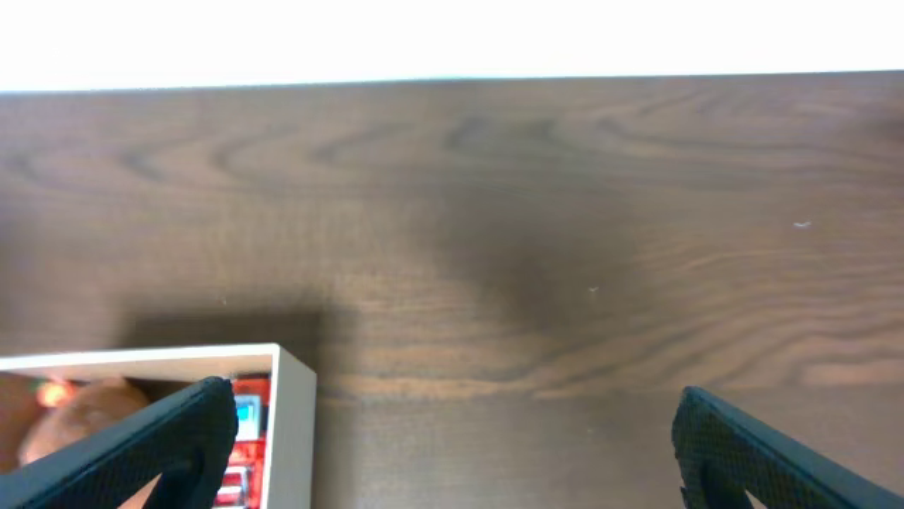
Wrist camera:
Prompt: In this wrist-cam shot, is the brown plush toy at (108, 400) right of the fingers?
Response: no

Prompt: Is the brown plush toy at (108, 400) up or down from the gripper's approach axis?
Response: down

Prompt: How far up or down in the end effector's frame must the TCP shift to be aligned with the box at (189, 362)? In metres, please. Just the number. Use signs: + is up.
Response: -0.115

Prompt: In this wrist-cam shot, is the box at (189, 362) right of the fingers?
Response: no

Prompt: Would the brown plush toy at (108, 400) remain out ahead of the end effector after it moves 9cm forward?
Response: yes

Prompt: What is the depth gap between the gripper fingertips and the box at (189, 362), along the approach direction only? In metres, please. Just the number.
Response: 0.164

